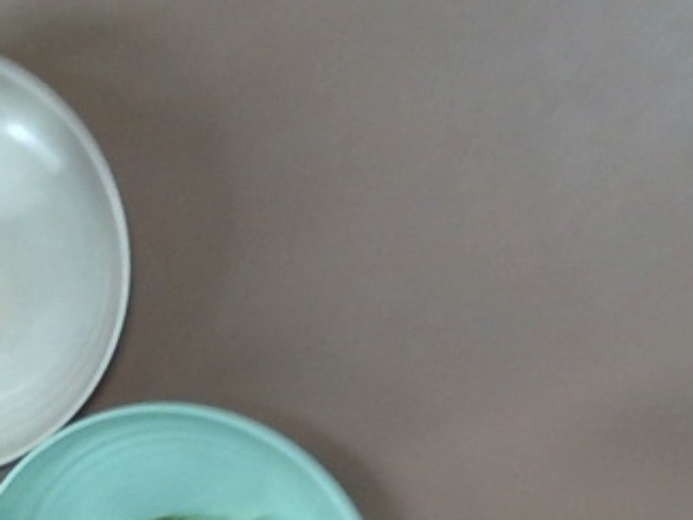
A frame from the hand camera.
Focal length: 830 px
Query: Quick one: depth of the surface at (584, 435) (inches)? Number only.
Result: 14.4
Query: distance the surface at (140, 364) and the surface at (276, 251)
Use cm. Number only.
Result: 8.4
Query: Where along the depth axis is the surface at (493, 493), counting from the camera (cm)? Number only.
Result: 37.1
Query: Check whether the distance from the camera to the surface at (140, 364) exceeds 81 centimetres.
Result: no
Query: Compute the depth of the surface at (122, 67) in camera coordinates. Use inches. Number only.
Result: 15.4
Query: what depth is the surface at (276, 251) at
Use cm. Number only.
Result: 38.3
